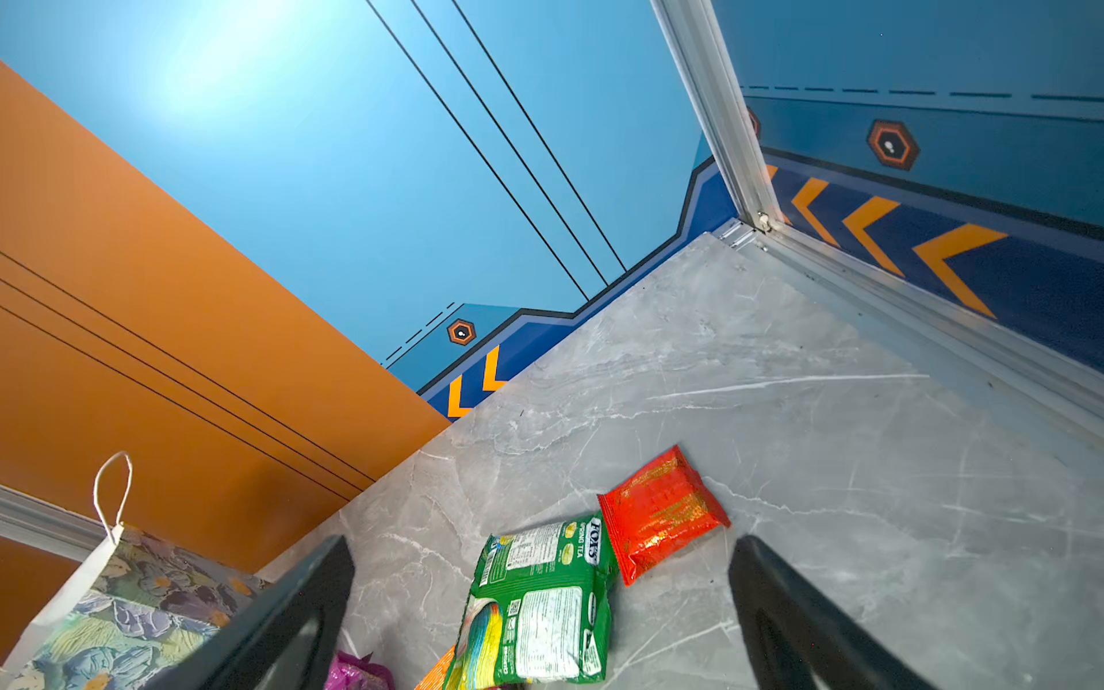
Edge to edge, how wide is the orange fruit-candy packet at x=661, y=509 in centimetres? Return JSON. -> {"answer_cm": 9.6}
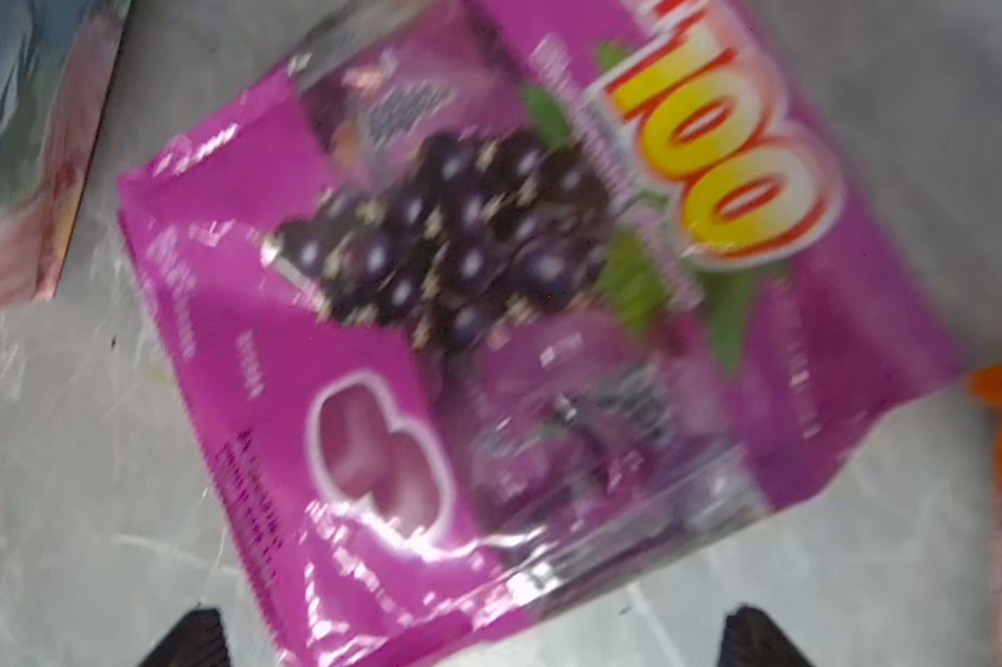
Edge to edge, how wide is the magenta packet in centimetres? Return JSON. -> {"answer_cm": 14.9}
